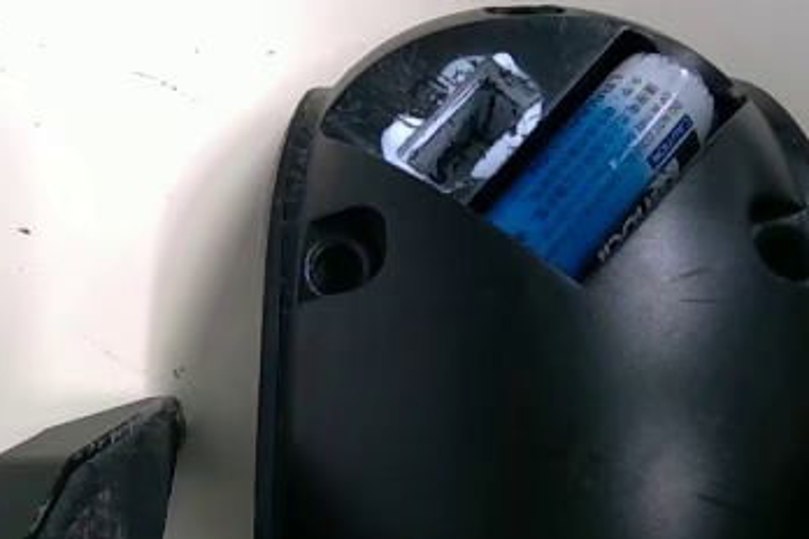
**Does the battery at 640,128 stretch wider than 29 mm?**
nope

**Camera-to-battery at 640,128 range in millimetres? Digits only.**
93

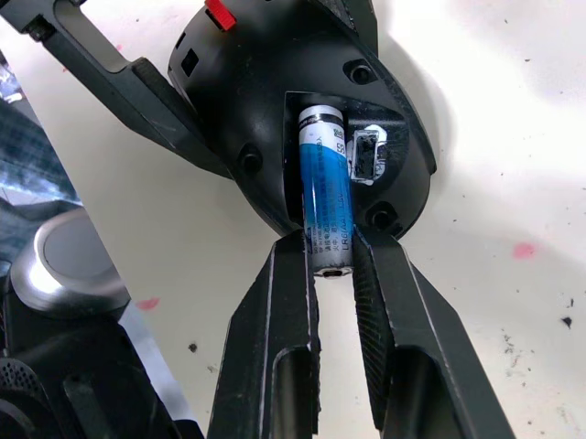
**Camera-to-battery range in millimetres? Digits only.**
93

